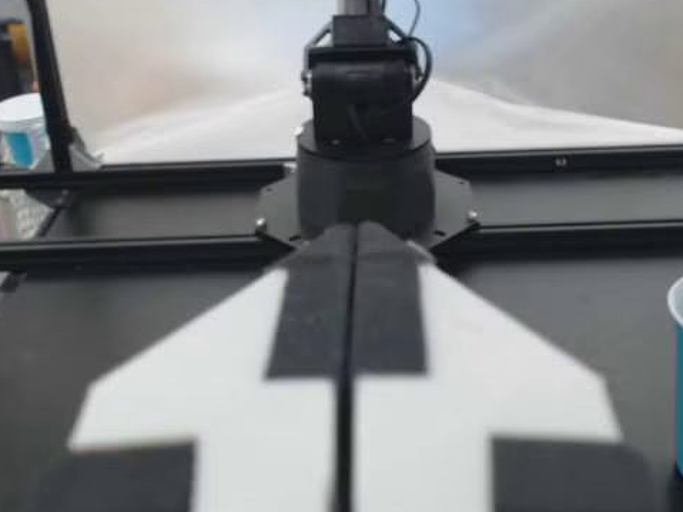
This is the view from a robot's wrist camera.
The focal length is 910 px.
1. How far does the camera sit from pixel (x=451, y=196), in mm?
Its depth is about 854 millimetres.
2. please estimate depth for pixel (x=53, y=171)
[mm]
974 millimetres from the camera.
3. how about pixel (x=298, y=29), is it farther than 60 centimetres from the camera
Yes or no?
yes
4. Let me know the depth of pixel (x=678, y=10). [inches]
The camera is 37.5 inches from pixel (x=678, y=10).
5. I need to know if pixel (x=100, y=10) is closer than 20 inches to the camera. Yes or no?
no
